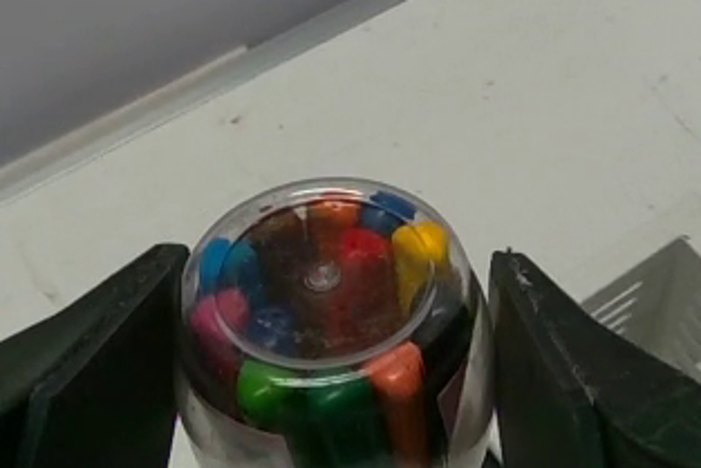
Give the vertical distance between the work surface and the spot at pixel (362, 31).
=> approximately 0.0 inches
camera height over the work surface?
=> approximately 14.9 inches
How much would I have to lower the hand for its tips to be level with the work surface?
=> approximately 9.7 inches
